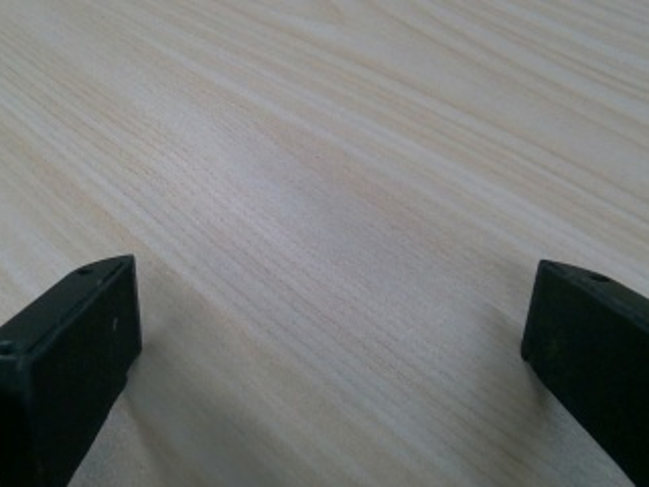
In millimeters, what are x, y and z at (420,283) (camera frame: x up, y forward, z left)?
(-10, 110, -23)

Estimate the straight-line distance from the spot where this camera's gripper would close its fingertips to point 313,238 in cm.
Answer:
0.8

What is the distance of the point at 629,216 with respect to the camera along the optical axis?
0.404 ft

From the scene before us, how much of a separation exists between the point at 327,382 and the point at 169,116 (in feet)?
0.293

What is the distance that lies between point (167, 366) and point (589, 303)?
0.082 metres

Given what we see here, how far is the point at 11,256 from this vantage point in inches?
4.10

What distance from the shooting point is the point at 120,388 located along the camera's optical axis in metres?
0.078

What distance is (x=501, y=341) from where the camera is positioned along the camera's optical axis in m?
0.104

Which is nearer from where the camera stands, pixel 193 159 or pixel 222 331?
pixel 222 331

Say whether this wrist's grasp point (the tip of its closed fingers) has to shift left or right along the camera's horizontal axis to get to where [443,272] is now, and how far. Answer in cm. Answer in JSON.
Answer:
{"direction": "right", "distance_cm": 3.0}

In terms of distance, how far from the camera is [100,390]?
69mm

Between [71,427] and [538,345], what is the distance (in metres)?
0.083

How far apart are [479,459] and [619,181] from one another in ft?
0.286

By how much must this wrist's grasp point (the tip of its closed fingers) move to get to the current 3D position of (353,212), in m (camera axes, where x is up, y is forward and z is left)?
(0.015, 0.005, -0.008)

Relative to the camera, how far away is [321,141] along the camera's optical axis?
129 mm

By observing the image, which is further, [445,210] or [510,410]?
[445,210]

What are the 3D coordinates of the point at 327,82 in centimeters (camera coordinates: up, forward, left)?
(5.1, 14.0, -0.1)

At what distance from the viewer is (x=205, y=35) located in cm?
14.7

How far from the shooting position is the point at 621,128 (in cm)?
13.8

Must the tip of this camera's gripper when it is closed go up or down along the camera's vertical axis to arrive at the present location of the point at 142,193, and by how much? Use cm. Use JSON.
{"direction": "up", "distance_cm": 2.0}

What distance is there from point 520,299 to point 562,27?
0.354ft

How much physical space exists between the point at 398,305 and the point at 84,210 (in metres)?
0.085

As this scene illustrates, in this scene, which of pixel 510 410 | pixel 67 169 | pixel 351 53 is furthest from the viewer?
pixel 351 53

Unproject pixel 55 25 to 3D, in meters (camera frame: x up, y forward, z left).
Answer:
(0.076, 0.145, 0.094)

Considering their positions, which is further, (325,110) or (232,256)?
(325,110)

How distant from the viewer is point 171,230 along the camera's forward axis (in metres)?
0.111

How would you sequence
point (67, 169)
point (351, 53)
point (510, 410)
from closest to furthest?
point (510, 410) < point (67, 169) < point (351, 53)
